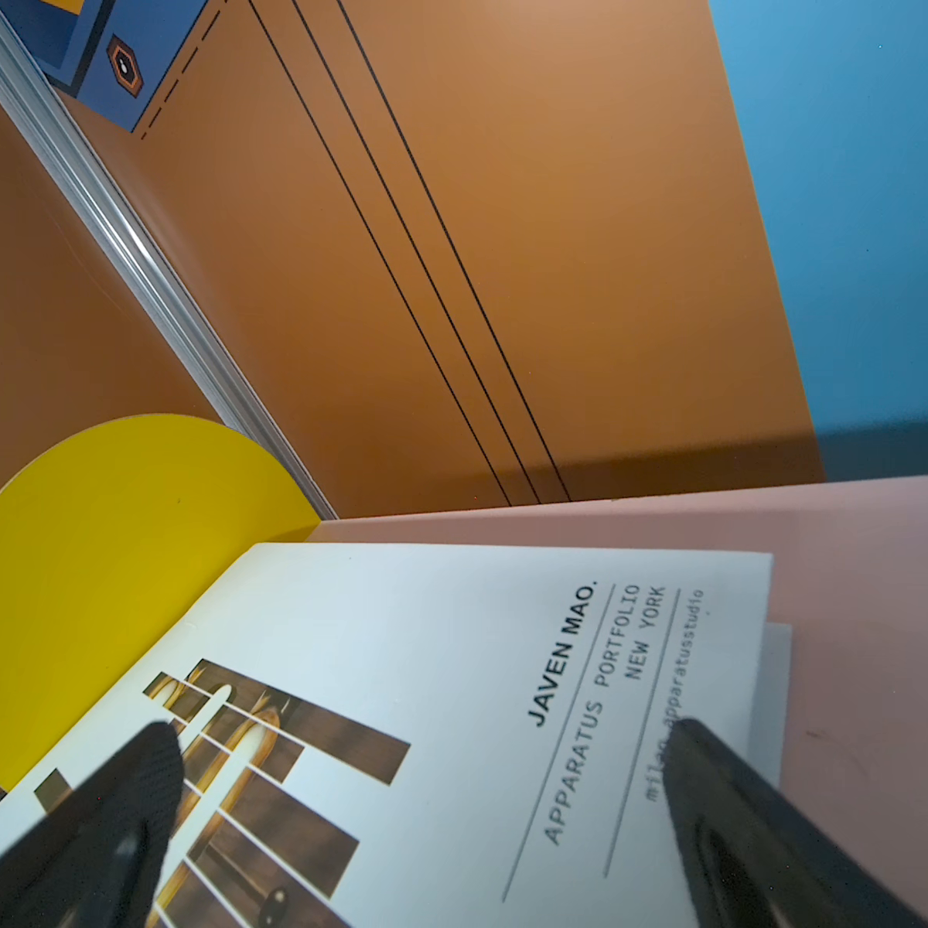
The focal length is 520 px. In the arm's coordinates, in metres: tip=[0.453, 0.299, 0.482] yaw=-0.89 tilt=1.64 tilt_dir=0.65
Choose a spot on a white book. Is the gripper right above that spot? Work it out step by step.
White book: at (424, 707)
Spot straight below the gripper: (522, 899)
Offset right in the image ≈ -0.020 m
Offset up in the image ≈ 0.053 m
Image right, in the arm's axes = (cos(yaw), sin(yaw)) = (cos(-0.89), sin(-0.89)) = (0.629, -0.777)
Image up, in the arm's axes = (-sin(yaw), cos(yaw)) = (0.777, 0.629)
Move = offset right × image right + offset up × image up = -0.020 × (0.629, -0.777) + 0.053 × (0.777, 0.629) = (0.029, 0.049) m
Target = tip + move = (0.453, 0.299) + (0.029, 0.049) = (0.482, 0.348) m
Length of the move = √(0.029² + 0.049²) = 0.057 m
Lined up (within 0.02 m)? 0.057 ≥ 0.02, so no
